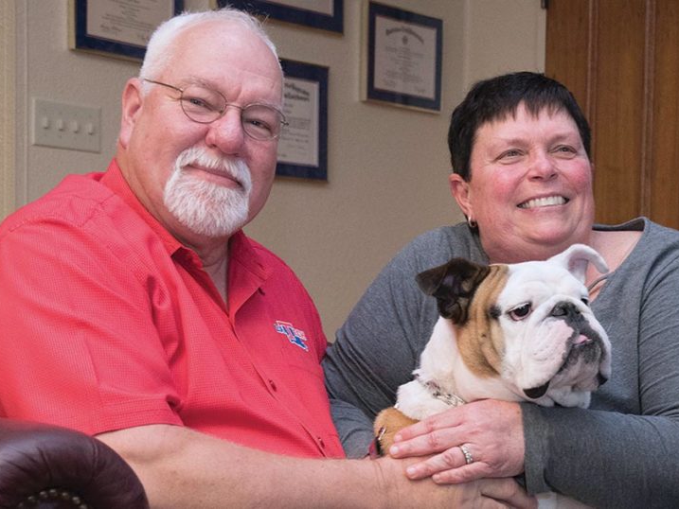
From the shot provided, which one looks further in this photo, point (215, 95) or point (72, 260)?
point (215, 95)

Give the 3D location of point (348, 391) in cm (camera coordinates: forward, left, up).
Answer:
(188, -2, -28)

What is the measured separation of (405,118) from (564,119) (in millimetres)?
2168

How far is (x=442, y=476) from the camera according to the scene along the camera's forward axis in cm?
139

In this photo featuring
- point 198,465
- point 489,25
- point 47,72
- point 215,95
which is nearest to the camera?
point 198,465

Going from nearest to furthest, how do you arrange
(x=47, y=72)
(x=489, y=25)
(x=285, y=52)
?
(x=47, y=72) → (x=285, y=52) → (x=489, y=25)

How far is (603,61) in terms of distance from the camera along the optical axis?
3.62 m

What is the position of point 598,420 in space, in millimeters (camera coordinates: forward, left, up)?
(1418, -394, -252)

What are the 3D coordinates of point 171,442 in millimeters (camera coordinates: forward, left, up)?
(1233, 221, -248)

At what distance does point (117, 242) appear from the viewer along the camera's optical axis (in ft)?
4.63

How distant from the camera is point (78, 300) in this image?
1.30m

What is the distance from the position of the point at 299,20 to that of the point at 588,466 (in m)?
2.42

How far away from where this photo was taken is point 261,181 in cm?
173

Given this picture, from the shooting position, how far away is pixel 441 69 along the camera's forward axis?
398 cm

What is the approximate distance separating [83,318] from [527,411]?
67 centimetres

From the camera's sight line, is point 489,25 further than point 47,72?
Yes

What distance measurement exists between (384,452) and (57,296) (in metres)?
0.58

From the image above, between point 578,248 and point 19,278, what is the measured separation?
33.7 inches

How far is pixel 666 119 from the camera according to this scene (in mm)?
3397

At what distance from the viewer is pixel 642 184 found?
347 cm

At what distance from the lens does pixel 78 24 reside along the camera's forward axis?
281cm

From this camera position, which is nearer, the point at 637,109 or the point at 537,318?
the point at 537,318

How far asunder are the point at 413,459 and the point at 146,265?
50 centimetres
